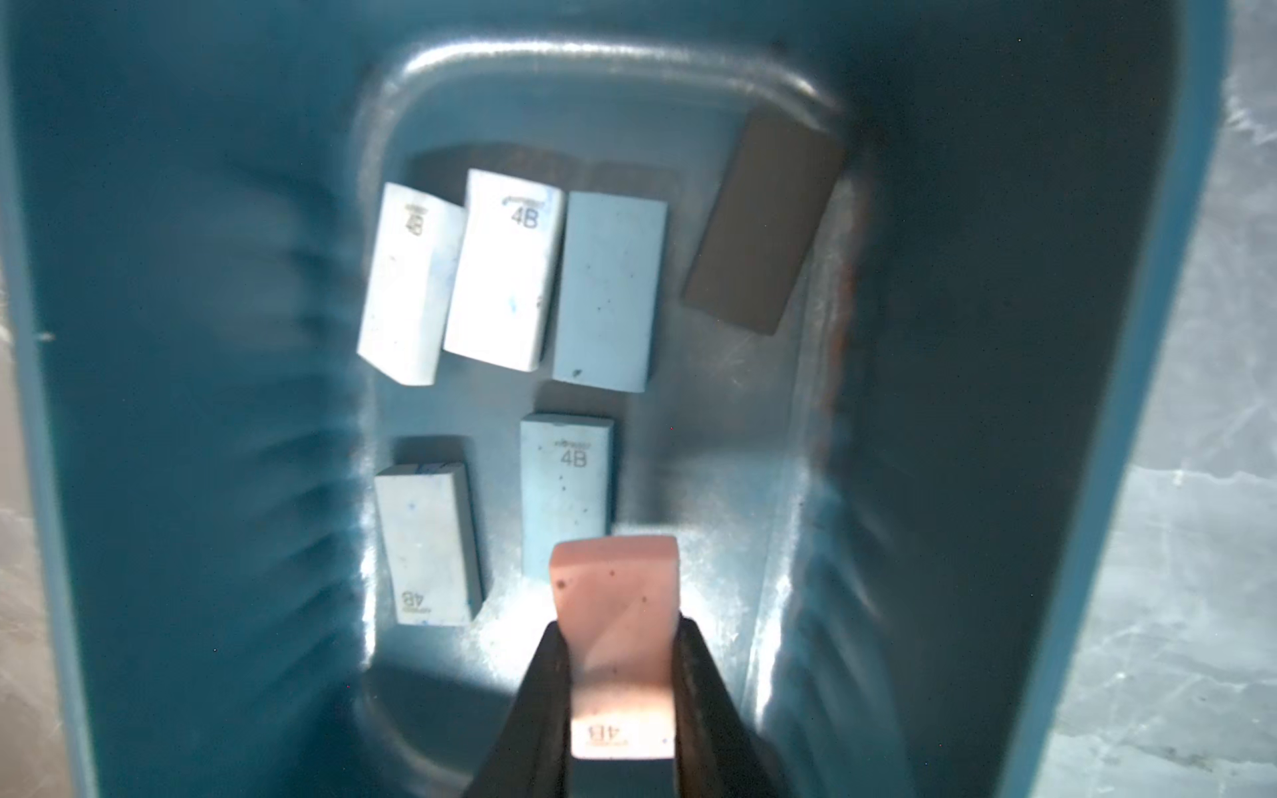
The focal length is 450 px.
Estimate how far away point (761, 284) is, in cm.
10.8
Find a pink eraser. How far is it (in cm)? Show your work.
Location: (614, 577)
Edges: (613, 536), (617, 759)
Size in the image = sqrt((617 - 613)^2 + (759 - 536)^2) = 223 px
Physical size: about 4.4 cm
Distance = focal length * physical size / size in the image = 450 * 4.4 / 223 = 8.9 cm
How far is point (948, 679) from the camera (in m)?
0.076
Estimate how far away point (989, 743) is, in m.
0.067
